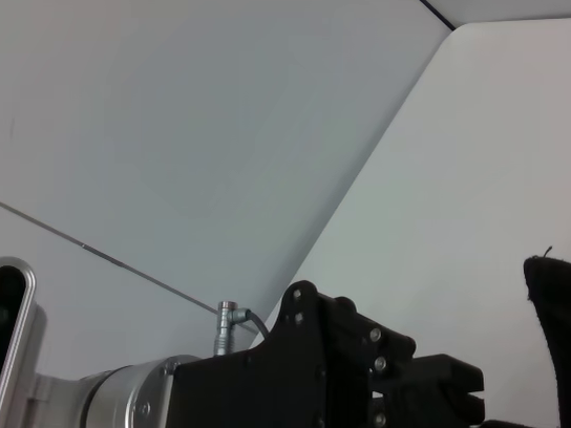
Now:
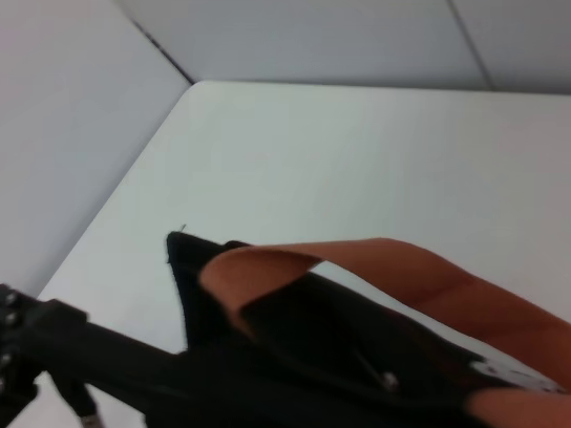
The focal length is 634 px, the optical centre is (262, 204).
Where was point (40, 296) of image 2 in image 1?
[306, 261]
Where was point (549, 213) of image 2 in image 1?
out of view
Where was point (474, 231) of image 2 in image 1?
out of view
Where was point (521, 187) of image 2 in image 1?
out of view
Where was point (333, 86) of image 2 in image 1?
out of view
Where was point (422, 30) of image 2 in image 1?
out of view
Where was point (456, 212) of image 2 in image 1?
out of view
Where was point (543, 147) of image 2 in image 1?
out of view
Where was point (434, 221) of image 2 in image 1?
out of view
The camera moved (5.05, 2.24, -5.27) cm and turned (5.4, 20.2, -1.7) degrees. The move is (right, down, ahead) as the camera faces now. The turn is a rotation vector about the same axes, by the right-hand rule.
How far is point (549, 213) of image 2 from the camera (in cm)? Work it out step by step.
Same point in image 1: out of view, so can't triangulate
Depth ≈ 39.3 cm
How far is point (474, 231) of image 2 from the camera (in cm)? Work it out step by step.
Same point in image 1: out of view, so can't triangulate
Depth ≈ 41.7 cm
